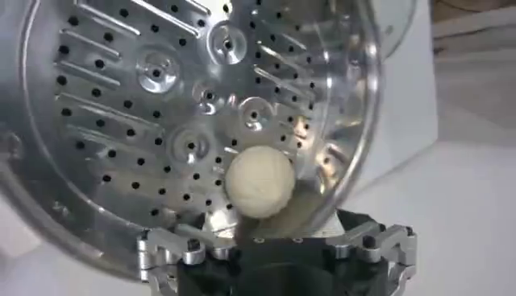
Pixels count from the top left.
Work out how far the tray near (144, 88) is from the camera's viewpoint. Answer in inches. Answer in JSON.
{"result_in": 9.2}
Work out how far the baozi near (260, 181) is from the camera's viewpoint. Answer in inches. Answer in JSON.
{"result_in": 10.4}
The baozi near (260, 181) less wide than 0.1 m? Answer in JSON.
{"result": true}
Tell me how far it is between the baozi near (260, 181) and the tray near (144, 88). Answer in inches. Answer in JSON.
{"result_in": 5.3}
